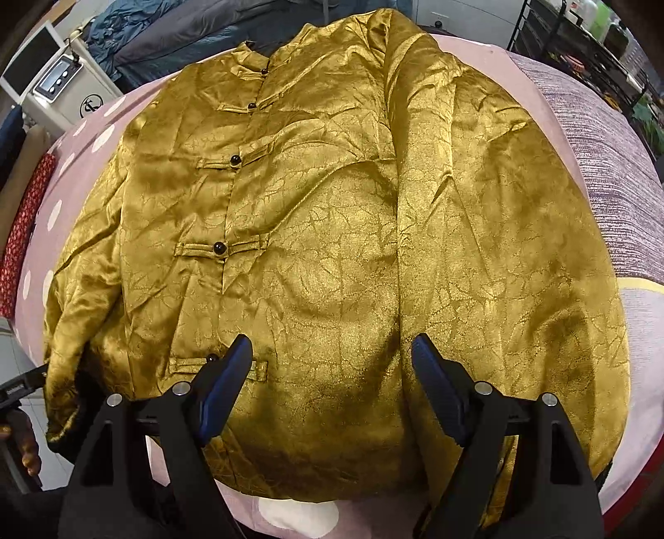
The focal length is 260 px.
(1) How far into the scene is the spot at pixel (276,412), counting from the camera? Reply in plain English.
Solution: The distance between the lens and the spot at pixel (276,412) is 13.4 centimetres.
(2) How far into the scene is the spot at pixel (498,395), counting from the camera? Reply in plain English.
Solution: The distance between the lens and the spot at pixel (498,395) is 6.5 centimetres.
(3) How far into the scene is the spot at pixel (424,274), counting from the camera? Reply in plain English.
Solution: The distance between the lens and the spot at pixel (424,274) is 13.6 centimetres.
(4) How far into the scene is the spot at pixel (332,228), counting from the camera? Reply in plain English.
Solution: The distance between the lens and the spot at pixel (332,228) is 15.2 centimetres.
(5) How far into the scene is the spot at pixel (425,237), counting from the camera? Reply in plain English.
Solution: The distance between the lens and the spot at pixel (425,237) is 14.0 centimetres.
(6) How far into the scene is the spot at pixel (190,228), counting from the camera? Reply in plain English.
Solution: The distance between the lens and the spot at pixel (190,228) is 17.5 centimetres.
